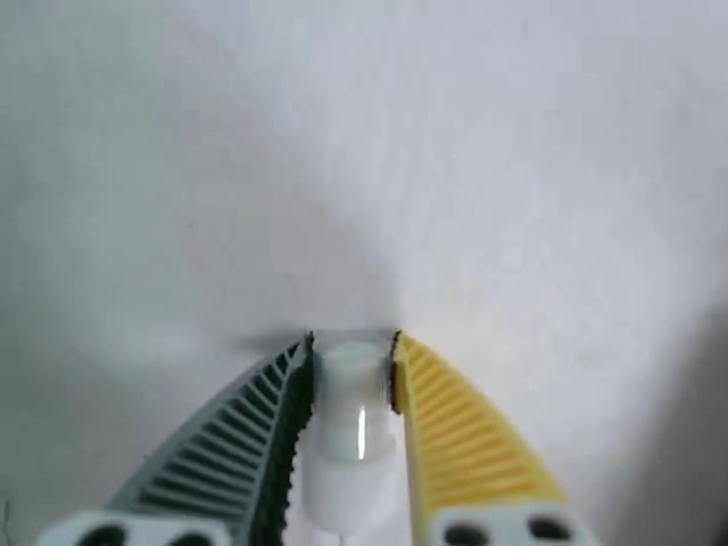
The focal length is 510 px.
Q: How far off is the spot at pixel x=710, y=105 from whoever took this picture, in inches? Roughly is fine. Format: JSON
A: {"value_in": 4}
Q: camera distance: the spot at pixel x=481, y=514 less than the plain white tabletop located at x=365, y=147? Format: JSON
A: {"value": true}
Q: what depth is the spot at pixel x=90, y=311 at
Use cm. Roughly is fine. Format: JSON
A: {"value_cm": 12}
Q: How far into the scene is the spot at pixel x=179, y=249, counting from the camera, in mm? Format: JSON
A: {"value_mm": 113}
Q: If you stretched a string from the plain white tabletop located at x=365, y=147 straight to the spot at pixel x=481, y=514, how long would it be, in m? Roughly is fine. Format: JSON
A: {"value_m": 0.07}
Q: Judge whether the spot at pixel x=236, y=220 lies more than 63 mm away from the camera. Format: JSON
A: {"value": true}
